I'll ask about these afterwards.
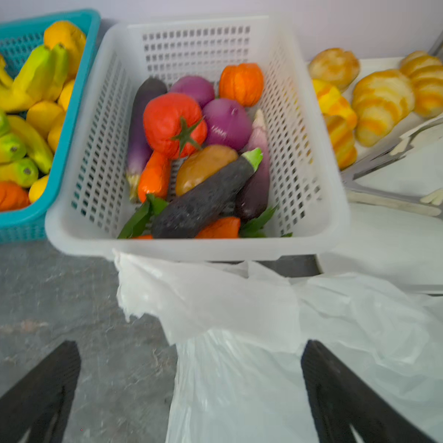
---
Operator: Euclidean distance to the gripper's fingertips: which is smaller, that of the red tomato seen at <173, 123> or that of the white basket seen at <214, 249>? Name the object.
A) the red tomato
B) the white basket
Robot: B)
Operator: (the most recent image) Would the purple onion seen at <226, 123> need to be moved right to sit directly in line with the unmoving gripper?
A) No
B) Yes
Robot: A)
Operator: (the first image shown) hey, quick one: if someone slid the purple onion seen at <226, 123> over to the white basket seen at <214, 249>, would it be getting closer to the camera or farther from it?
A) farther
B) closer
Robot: B)
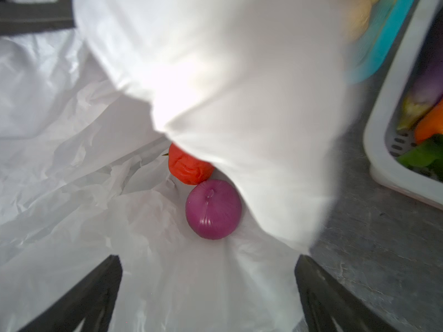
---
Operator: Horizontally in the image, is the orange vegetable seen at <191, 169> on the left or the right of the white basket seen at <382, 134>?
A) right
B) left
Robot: B)
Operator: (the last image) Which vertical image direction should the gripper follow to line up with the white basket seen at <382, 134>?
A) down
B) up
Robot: B)
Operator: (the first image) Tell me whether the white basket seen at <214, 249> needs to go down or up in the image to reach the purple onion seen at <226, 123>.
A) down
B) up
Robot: B)
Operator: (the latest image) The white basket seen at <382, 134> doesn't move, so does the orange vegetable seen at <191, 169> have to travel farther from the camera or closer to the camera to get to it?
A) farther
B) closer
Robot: B)
